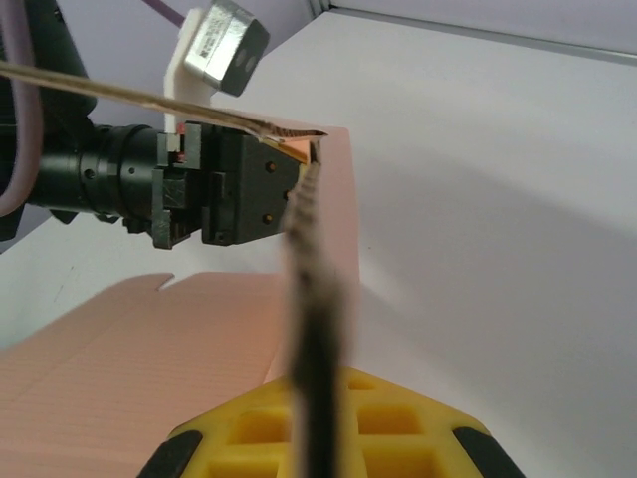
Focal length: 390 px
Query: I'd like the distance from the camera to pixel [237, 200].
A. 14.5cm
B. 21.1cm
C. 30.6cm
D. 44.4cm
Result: B. 21.1cm
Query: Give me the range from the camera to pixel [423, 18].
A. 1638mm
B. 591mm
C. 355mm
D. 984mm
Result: B. 591mm
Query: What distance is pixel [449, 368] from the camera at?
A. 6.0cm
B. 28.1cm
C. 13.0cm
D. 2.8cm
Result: B. 28.1cm
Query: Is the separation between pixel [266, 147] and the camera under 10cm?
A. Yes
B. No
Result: B. No
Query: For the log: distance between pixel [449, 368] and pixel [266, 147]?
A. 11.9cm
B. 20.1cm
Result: B. 20.1cm
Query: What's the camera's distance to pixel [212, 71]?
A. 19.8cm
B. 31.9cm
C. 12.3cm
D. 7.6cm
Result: A. 19.8cm
